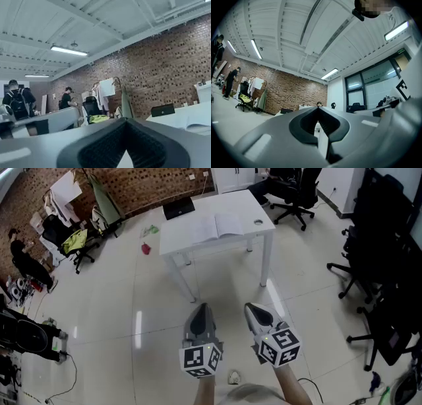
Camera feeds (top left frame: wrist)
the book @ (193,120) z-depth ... 0.59 meters
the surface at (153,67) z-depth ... 2.66 meters
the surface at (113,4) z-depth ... 1.90 meters
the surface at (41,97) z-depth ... 7.82 meters
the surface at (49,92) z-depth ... 6.88 meters
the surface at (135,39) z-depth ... 2.93 meters
